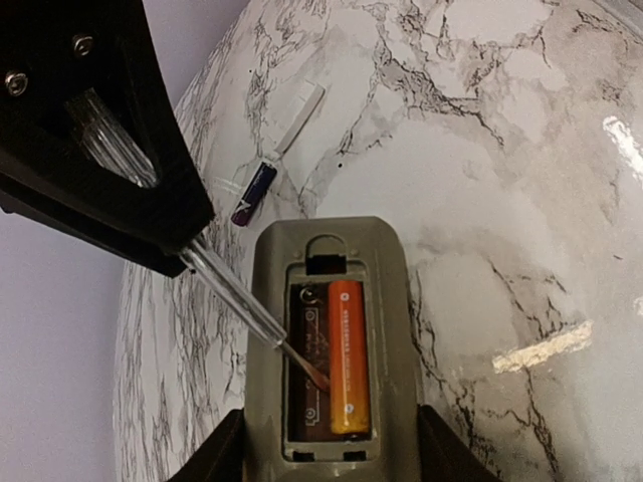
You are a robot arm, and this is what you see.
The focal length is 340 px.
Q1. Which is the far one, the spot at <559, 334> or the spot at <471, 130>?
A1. The spot at <471, 130>

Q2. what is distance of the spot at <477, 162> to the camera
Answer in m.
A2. 0.105 m

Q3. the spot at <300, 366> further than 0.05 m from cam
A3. Yes

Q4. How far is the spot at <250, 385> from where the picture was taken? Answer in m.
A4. 0.088 m

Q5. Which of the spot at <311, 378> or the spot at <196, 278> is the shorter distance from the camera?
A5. The spot at <311, 378>

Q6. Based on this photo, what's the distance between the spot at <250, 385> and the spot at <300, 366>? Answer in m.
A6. 0.016 m

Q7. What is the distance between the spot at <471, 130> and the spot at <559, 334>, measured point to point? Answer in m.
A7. 0.075 m

